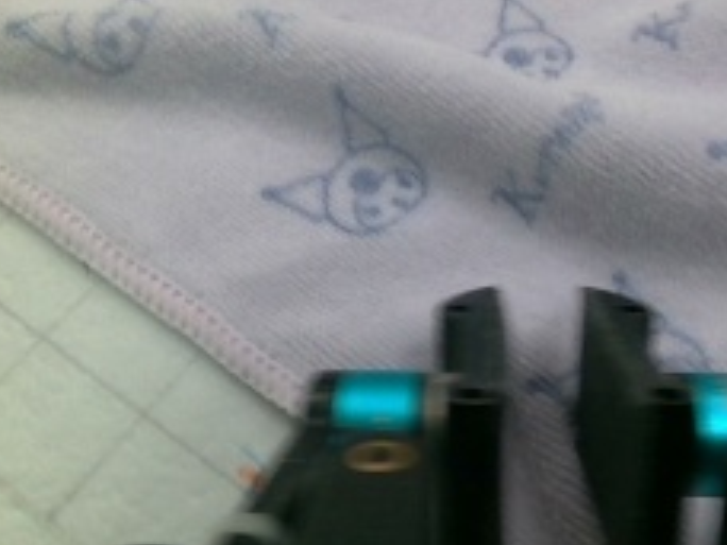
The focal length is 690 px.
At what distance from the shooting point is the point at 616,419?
7.6cm

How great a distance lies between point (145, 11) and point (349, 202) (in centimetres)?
5.8

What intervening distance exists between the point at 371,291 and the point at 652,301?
0.142 feet

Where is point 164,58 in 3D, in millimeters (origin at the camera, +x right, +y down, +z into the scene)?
(-35, -38, 133)

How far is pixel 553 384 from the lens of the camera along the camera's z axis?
3.70 inches

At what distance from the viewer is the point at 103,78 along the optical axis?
0.136 m

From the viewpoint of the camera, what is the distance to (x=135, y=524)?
0.108 meters

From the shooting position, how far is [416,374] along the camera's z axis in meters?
0.083

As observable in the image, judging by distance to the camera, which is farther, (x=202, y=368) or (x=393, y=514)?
(x=202, y=368)

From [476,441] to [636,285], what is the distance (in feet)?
0.153

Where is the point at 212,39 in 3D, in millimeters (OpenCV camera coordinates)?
(-26, -41, 132)

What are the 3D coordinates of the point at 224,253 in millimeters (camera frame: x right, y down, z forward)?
(-21, -3, 111)

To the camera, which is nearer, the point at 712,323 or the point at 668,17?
the point at 712,323

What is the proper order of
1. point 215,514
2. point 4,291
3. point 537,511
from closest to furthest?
1. point 537,511
2. point 215,514
3. point 4,291

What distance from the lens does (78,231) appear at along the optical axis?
0.133 metres

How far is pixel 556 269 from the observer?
0.351 ft

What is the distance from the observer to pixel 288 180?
120 mm

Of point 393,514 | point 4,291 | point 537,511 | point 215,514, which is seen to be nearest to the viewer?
point 393,514

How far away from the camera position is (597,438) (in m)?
0.082

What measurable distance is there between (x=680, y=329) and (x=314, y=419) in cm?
5.7

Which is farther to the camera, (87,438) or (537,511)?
(87,438)

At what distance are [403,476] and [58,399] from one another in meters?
0.075
